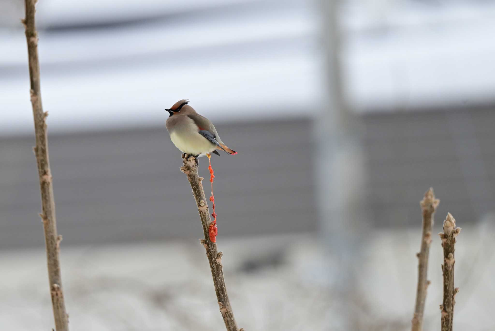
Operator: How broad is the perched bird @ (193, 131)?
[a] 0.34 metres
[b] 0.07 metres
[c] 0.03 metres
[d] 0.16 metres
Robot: b
